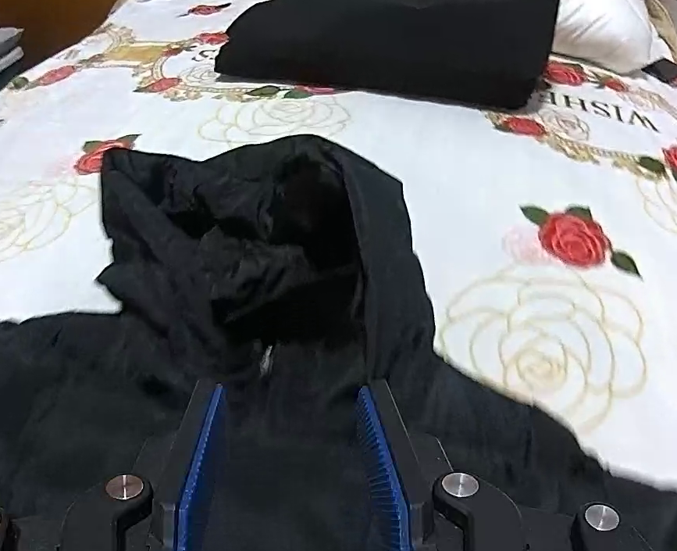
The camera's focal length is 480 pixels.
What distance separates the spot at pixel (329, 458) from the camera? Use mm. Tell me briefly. About 260 mm from the camera.
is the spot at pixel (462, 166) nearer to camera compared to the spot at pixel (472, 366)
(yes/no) no
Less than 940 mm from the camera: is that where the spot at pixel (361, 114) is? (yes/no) yes
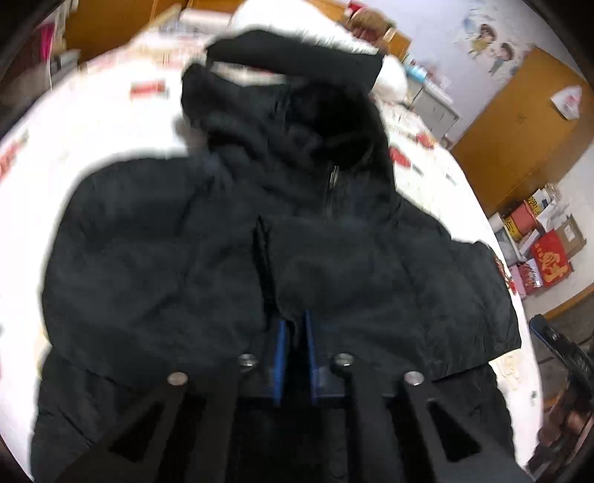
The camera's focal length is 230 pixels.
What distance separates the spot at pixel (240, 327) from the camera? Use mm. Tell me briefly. About 111 mm from the camera.
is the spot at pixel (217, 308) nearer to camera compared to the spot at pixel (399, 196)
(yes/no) yes
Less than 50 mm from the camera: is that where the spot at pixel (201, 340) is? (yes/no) no
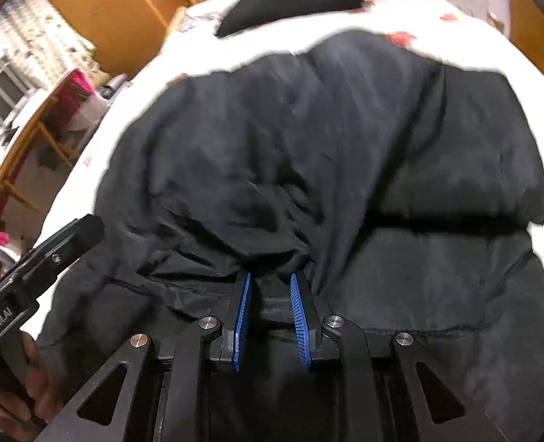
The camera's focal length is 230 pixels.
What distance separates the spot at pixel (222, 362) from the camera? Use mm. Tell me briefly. About 60 mm from the camera.
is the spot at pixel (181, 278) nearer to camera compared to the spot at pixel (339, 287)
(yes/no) no
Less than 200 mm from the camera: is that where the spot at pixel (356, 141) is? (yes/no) yes
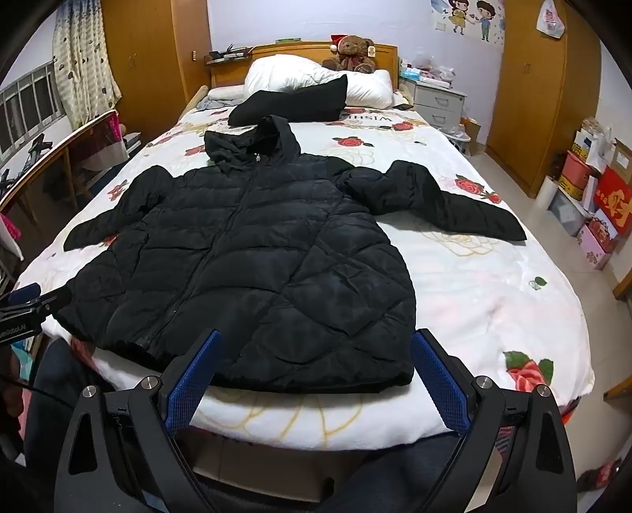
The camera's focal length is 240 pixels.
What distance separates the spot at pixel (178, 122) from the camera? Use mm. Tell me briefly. About 1175 mm from the camera.
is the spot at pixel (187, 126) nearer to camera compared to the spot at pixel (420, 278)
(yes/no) no
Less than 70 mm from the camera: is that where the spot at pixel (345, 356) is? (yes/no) no
